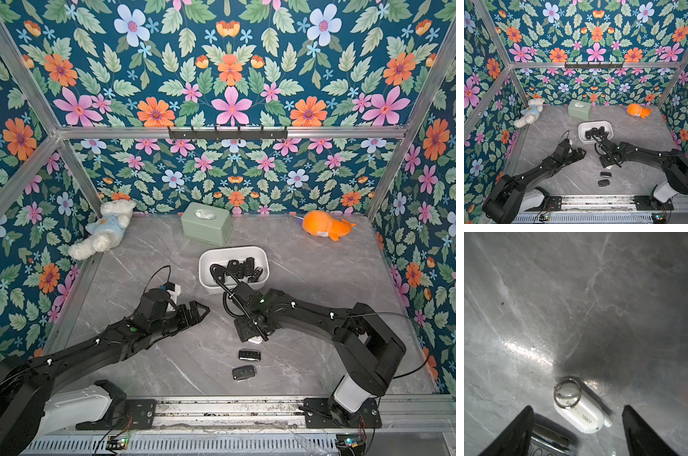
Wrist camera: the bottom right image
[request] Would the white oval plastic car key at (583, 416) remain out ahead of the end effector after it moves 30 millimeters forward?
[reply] No.
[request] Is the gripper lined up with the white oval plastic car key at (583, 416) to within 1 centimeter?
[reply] No.
